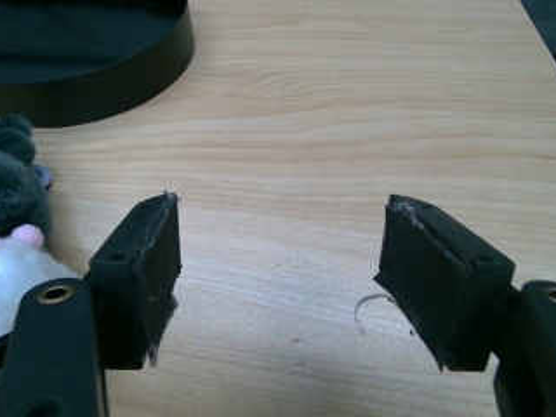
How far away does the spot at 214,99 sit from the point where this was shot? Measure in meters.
I'd estimate 0.220 m.

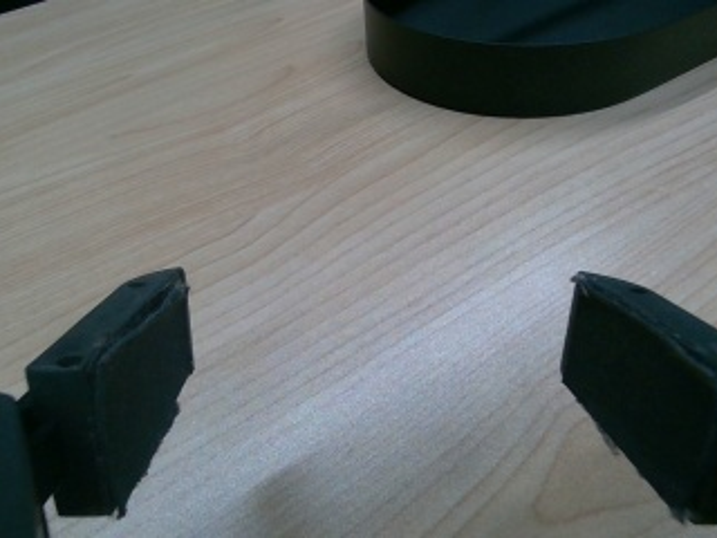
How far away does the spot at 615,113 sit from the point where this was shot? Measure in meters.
I'd estimate 0.209 m.

